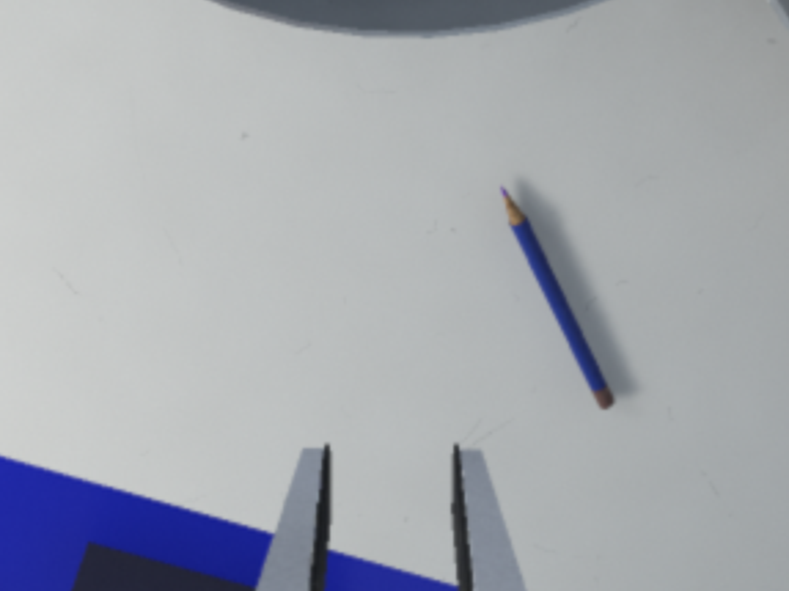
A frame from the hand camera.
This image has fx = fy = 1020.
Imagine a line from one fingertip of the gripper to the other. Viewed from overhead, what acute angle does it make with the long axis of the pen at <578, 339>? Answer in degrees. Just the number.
64

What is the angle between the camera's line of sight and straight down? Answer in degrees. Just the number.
35

